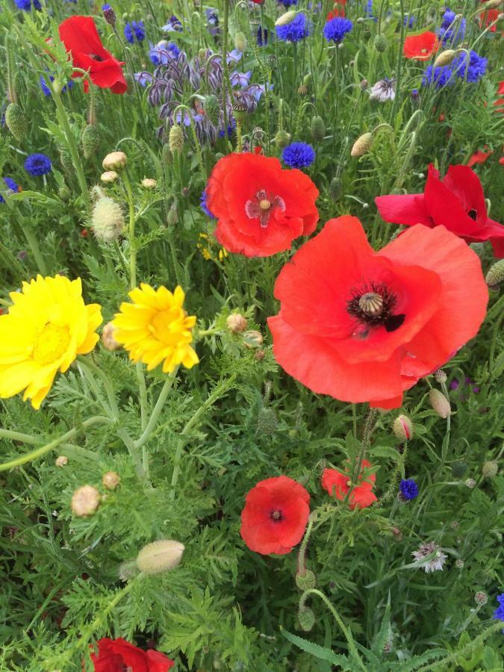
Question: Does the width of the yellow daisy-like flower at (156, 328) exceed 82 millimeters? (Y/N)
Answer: N.

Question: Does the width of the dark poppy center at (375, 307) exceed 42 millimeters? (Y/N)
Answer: N.

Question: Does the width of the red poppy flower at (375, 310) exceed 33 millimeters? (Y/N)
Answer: Y.

